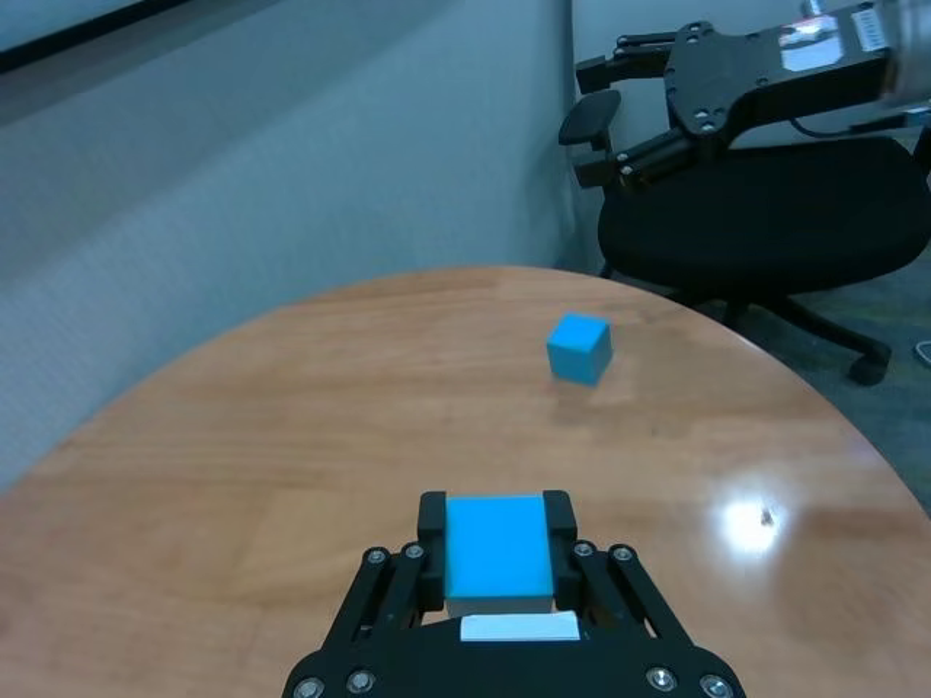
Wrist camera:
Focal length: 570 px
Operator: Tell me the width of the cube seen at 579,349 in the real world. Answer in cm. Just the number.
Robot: 4.4
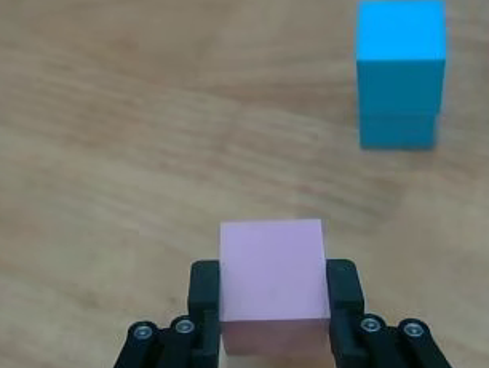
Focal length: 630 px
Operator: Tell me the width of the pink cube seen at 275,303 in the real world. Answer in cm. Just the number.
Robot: 2.9
